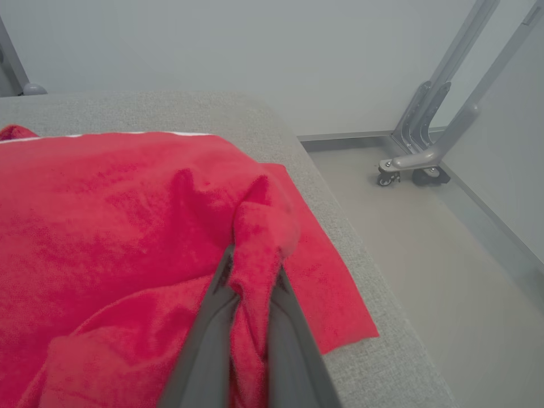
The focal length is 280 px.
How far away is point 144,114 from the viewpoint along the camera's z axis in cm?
28.1

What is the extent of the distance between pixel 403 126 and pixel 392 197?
0.263 meters

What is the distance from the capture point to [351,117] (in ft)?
2.747

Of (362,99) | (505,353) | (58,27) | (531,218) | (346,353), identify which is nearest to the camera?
(346,353)

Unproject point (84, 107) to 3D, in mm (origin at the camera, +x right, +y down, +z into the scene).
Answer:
(-190, -98, 271)

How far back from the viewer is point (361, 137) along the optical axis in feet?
3.116

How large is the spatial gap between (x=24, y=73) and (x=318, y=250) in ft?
2.078

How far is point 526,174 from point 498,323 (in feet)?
1.051

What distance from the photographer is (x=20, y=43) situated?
0.448m

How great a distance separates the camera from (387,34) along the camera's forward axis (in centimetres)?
67.9

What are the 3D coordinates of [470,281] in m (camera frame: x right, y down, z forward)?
(0.445, 0.175, 0.649)

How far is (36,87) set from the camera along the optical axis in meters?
0.499

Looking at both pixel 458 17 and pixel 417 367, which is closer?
pixel 417 367

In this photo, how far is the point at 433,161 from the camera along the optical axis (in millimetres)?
821

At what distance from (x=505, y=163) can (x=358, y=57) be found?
410 millimetres

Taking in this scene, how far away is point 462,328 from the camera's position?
22.28 inches

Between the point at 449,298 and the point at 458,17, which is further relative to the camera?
the point at 458,17

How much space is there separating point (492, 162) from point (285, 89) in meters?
0.514

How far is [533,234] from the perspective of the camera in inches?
24.72

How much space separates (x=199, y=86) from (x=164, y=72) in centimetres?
7.8

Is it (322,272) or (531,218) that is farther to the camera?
(531,218)

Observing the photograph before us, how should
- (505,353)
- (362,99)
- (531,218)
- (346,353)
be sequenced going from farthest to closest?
(362,99), (531,218), (505,353), (346,353)

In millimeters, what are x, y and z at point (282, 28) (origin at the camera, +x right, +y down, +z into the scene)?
(19, -353, 589)
